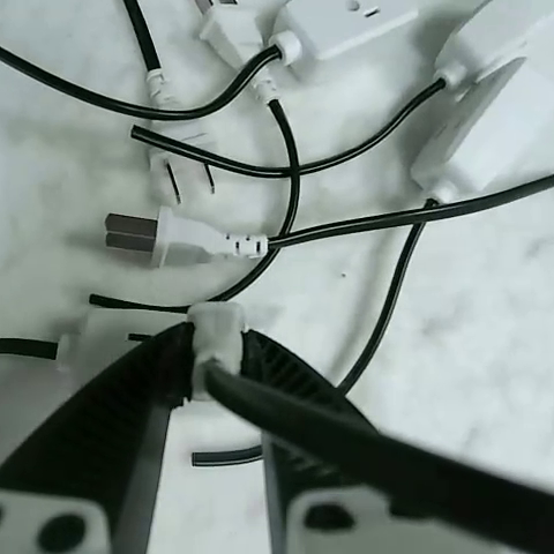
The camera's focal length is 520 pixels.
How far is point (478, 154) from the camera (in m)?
0.18
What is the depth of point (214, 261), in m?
0.18
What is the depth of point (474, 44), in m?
0.19
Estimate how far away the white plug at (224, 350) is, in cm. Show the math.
Real size ≈ 1.2 cm
Endpoints: (194, 352), (242, 349)
Size in pixels = √((242 - 194)² + (352 - 349)²) = 48 px
Distance from the camera = focal length · real size / size in pixels = 520 · 1.2 / 48 = 13.0 cm
